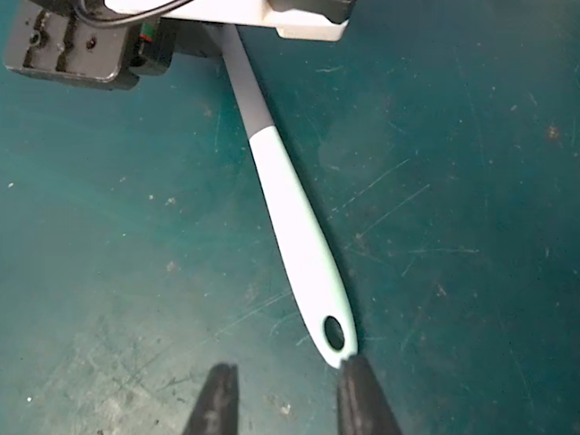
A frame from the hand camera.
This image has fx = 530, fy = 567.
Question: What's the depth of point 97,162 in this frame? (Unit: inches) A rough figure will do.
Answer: About 12in

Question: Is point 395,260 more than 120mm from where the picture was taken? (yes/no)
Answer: Yes

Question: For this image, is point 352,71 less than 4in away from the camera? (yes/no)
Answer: No

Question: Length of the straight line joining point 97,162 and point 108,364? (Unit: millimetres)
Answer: About 101mm

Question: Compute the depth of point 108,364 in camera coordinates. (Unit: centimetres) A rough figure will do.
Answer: About 27cm

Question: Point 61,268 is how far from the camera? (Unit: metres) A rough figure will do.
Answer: About 0.29m

